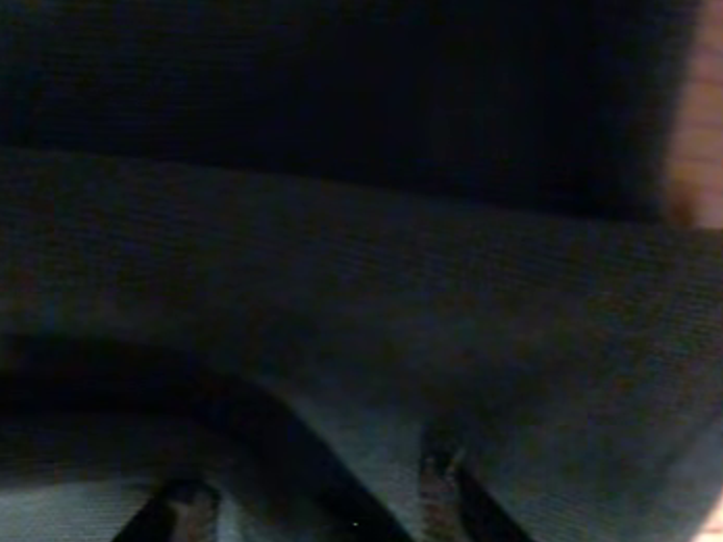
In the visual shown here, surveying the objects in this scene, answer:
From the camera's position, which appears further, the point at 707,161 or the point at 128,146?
the point at 707,161

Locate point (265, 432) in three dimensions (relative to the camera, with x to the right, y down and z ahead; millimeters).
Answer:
(-14, 24, 99)

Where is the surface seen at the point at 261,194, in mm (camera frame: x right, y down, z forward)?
(-12, -9, 82)

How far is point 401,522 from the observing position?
0.112 m

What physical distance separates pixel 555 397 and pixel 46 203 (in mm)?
77

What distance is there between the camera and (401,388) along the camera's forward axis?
0.100m

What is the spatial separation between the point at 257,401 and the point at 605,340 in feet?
0.168

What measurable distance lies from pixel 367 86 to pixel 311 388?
4.3cm

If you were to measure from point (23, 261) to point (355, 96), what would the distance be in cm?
4.5

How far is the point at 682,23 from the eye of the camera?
9.6cm

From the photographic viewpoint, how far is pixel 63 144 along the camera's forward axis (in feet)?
0.257

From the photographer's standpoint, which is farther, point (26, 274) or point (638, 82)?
point (638, 82)

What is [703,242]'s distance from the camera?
0.101 metres

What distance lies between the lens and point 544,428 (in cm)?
10.8

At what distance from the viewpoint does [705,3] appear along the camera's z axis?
0.316 ft

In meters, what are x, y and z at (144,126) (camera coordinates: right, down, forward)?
(-0.026, -0.018, 0.080)

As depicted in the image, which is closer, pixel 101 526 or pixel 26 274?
pixel 26 274

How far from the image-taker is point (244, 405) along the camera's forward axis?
0.097 meters

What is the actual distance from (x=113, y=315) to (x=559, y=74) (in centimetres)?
6.7

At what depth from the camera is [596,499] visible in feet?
0.376

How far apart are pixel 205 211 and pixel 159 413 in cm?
3.2
